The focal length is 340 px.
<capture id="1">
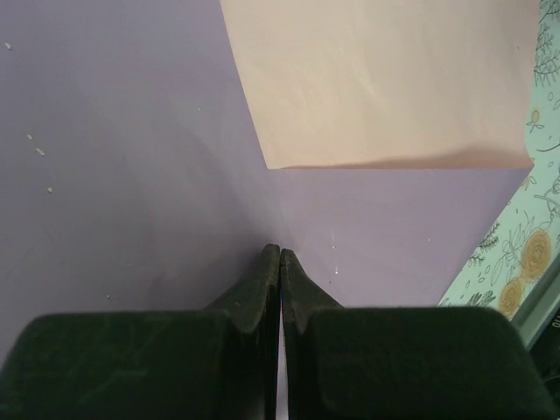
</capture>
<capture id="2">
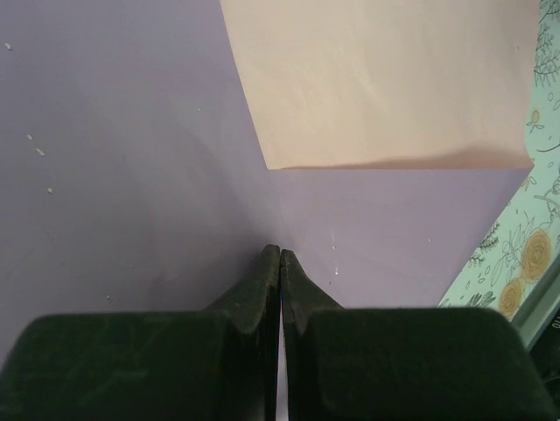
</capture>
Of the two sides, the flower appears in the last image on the right.
